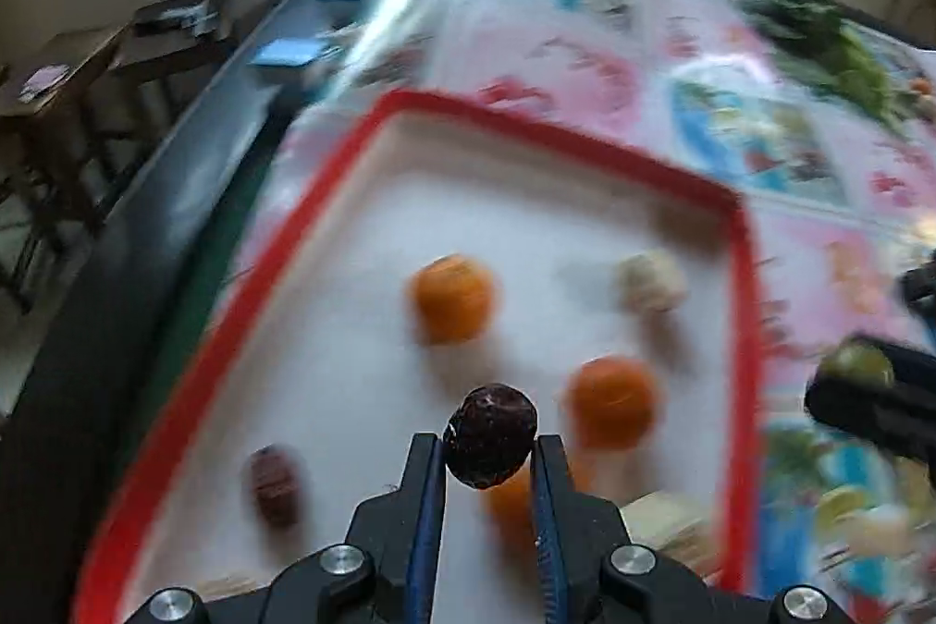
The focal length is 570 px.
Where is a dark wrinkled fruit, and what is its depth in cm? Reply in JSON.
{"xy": [490, 435], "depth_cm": 11.5}
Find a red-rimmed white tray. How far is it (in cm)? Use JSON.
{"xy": [420, 107], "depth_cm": 29.2}
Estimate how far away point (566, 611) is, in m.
0.072
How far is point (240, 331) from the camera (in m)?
0.209
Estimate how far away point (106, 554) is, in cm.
14.4
